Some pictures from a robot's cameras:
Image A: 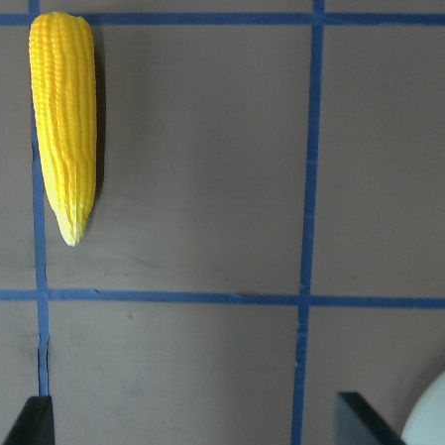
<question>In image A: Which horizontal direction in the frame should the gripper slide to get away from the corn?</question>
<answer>right</answer>
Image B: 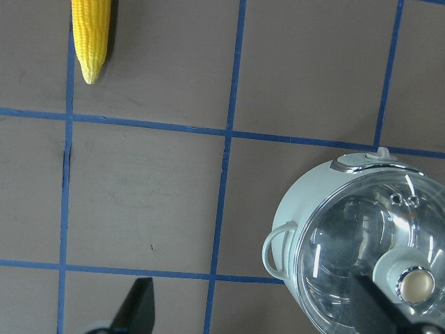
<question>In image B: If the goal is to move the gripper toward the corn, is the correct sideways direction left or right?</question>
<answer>left</answer>
